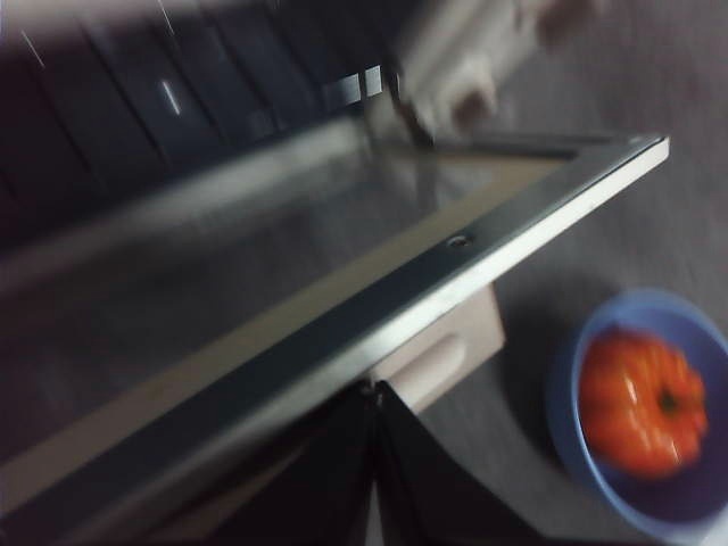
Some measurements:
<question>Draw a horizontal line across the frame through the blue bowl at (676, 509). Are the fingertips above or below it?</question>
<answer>above</answer>
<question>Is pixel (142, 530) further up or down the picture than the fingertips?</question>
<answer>down</answer>
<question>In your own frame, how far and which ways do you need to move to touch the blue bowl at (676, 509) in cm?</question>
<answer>right by 17.3, then down by 16.0, then forward by 12.6</answer>
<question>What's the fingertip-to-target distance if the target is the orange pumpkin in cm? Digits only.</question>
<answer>21.8</answer>
